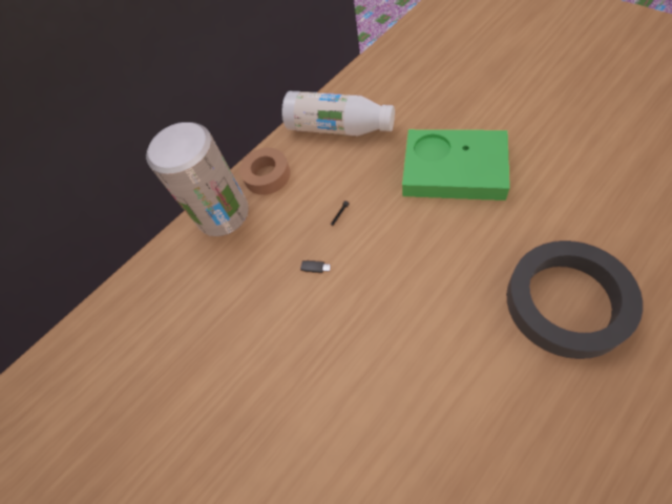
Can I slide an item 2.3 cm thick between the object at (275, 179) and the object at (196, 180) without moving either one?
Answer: No.
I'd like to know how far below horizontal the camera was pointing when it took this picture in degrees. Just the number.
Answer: 59
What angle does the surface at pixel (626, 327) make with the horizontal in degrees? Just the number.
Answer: 0
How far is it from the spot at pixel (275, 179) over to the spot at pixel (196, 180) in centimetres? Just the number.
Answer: 11.4
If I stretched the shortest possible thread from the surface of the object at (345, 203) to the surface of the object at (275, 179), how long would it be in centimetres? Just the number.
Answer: 8.1
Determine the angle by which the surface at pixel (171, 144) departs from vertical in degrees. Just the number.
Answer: 90
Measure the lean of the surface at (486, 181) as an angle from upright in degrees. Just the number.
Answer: 90
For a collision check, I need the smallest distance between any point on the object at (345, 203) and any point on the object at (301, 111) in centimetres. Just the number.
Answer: 9.4
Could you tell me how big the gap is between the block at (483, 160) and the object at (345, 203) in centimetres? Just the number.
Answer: 6.1
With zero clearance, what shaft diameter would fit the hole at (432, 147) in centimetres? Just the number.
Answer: 4.2
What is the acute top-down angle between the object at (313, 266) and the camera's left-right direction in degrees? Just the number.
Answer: 10
